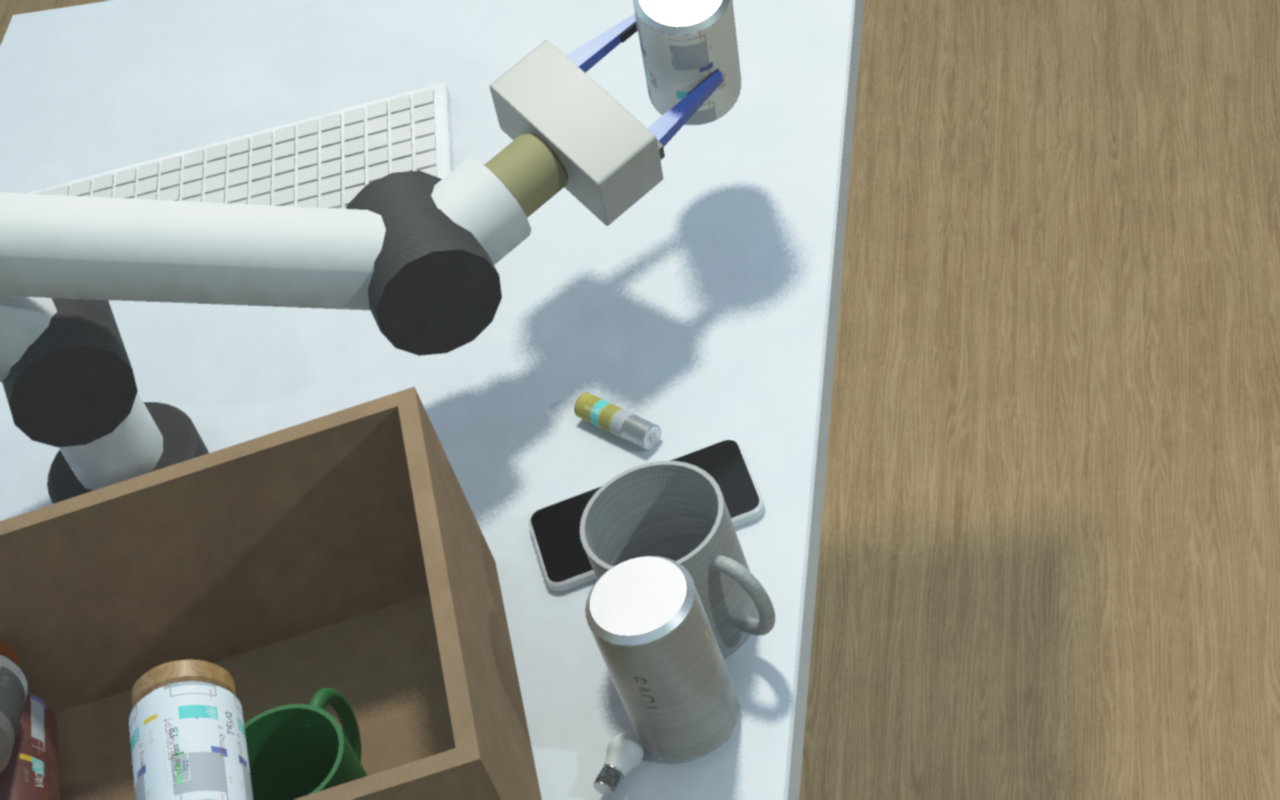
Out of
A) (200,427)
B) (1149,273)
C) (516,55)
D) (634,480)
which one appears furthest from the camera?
(1149,273)

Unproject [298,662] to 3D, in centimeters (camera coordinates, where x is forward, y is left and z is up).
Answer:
(180.8, 22.2, -17.1)

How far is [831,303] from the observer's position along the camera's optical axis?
1922 mm

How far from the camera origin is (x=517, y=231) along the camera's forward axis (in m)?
1.832

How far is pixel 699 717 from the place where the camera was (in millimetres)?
1644

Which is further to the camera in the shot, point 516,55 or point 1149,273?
point 1149,273

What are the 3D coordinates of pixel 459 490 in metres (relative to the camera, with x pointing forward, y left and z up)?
(1.763, 0.115, -0.057)

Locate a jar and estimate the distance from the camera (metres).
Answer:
(188, 734), 1.559 metres

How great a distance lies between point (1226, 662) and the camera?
276.8 centimetres

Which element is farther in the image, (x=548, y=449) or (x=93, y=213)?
(x=548, y=449)

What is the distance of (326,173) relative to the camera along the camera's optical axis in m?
2.130

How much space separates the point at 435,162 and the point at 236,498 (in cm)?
45.5

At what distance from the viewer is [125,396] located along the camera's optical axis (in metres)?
1.852

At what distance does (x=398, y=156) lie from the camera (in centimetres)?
212.1

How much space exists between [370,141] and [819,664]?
38.53 inches

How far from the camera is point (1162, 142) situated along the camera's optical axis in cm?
330.7

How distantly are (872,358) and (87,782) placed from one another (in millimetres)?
1562

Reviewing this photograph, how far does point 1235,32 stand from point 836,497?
0.837m
